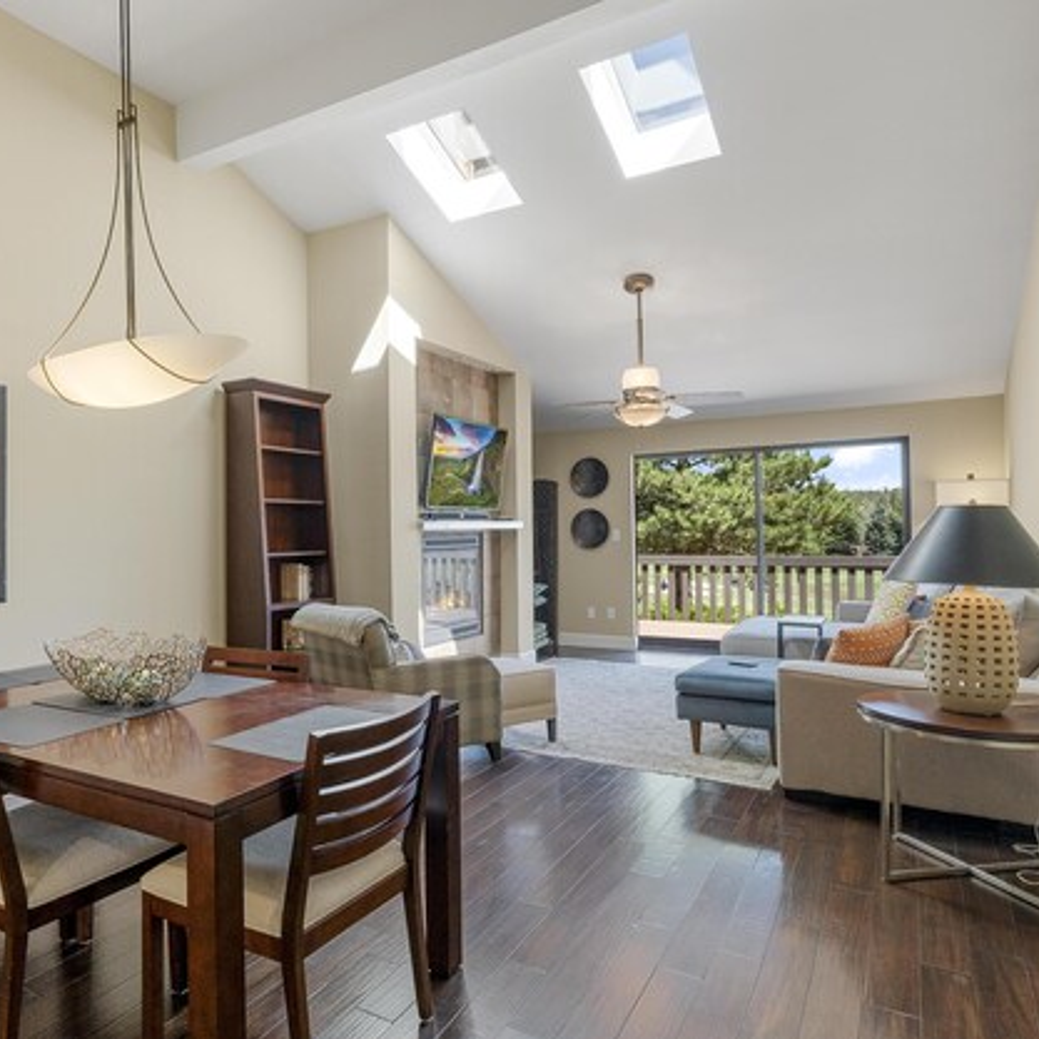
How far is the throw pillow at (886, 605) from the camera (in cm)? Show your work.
Opposite edges: (864, 623), (915, 586)
Actual size ≈ 37.9 cm
Size in pixels = √((915 − 864)² + (623 − 586)²) = 63 px
Focal length ≈ 810 px
Distance = focal length × actual size / size in pixels = 810 × 37.9 / 63 = 487.3 cm
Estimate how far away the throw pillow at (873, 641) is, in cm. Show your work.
Opposite edges: (827, 652), (908, 637)
Actual size ≈ 37.9 cm
Size in pixels = √((908 − 827)² + (652 − 637)²) = 82 px
Distance = focal length × actual size / size in pixels = 810 × 37.9 / 82 = 374.4 cm
